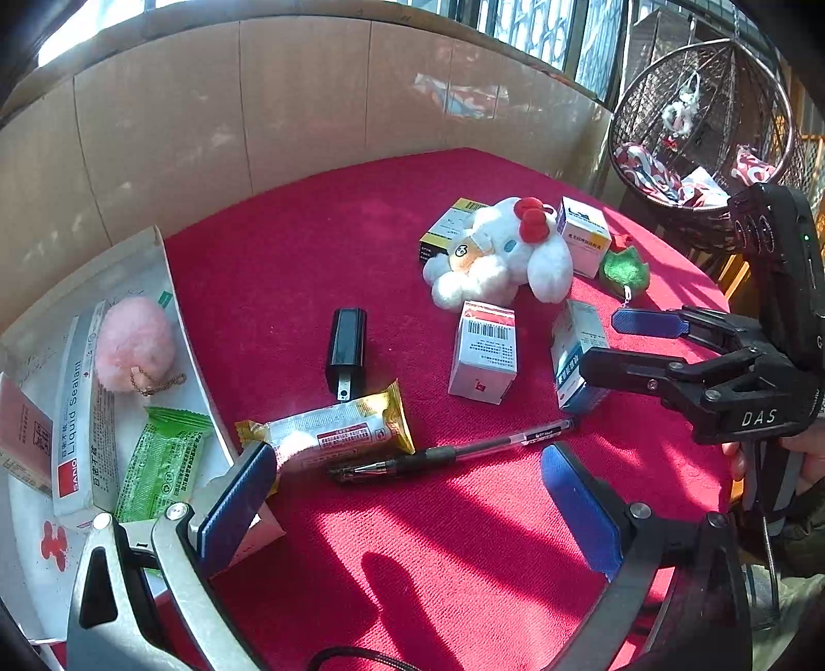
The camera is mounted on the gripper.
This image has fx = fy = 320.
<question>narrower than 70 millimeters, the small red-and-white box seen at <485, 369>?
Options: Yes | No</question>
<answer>Yes</answer>
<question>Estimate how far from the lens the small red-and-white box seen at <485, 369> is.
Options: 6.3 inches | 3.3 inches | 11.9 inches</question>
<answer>6.3 inches</answer>
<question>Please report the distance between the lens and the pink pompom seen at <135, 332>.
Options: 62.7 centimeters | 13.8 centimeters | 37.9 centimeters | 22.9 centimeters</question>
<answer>13.8 centimeters</answer>
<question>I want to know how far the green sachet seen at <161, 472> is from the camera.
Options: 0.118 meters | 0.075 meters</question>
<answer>0.118 meters</answer>
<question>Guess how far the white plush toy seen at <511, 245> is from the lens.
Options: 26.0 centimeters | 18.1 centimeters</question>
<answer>18.1 centimeters</answer>
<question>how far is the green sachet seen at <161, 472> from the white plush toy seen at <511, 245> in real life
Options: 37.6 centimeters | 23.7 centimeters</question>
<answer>23.7 centimeters</answer>
